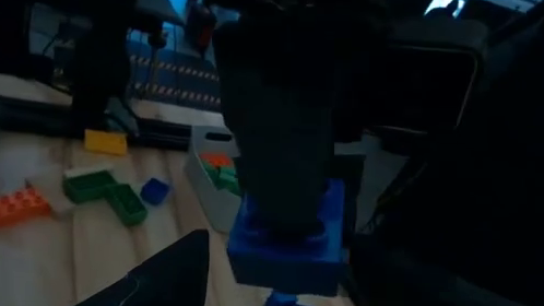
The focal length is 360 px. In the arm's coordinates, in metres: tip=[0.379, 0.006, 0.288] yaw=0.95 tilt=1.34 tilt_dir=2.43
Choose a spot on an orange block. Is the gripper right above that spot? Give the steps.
Orange block: pixel (10, 209)
Spot straight below the gripper: (283, 244)
Offset right in the image ≈ -0.213 m
Offset up in the image ≈ 0.246 m
Image right, in the arm's axes = (cos(yaw), sin(yaw)) = (cos(0.95), sin(0.95)) = (0.582, 0.813)
Image up, in the arm's axes = (-sin(yaw), cos(yaw)) = (-0.813, 0.582)
Move = offset right * image right + offset up * image up = -0.213 * (0.582, 0.813) + 0.246 * (-0.813, 0.582) = (-0.324, -0.030) m
Target = tip + move = (0.379, 0.006) + (-0.324, -0.030) = (0.055, -0.024) m
Length of the move = sqrt((-0.324)^2 + (-0.030)^2) = 0.325 m
Lined up (within 0.02 m)? 0.325 >= 0.02, so no
